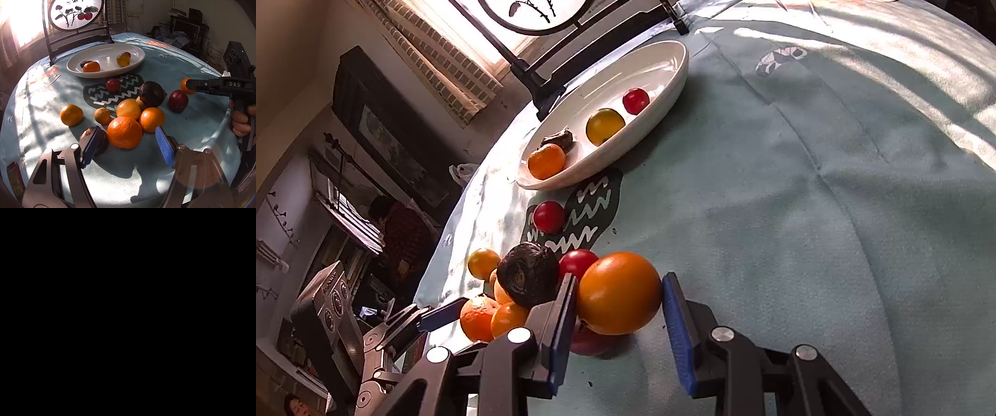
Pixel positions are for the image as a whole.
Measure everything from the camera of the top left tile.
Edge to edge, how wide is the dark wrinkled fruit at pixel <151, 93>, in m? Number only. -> 0.042
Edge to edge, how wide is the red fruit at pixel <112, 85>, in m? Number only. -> 0.031
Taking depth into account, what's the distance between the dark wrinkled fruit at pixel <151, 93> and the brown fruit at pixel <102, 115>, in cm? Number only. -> 8.3
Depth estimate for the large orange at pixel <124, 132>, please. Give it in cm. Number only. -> 10.8
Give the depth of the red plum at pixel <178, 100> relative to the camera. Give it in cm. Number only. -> 15.7
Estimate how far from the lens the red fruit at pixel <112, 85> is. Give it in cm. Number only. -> 19.9
